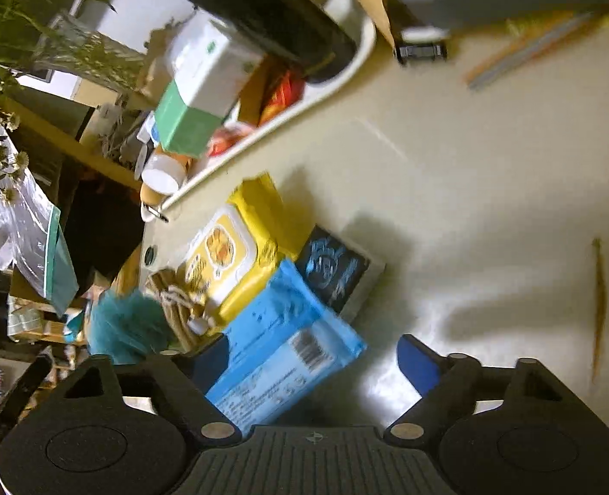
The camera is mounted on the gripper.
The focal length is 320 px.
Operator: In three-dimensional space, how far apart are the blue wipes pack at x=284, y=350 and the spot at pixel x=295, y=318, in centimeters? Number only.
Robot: 2
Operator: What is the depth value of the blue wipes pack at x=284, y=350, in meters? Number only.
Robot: 0.18
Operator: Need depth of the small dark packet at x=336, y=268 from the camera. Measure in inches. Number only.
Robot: 7
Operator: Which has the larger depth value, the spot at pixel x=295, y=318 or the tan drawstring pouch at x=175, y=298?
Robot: tan drawstring pouch at x=175, y=298
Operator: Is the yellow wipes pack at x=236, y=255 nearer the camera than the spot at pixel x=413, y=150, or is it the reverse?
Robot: spot at pixel x=413, y=150
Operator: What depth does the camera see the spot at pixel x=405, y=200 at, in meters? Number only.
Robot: 0.20
